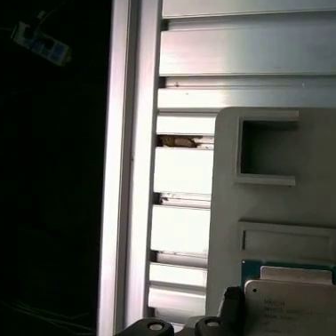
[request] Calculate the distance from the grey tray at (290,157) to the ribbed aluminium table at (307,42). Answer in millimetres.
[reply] Estimated: 73 millimetres.
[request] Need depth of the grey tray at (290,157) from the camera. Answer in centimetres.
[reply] I'd estimate 21.4 centimetres.
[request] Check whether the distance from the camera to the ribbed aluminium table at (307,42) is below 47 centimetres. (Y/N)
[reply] Y
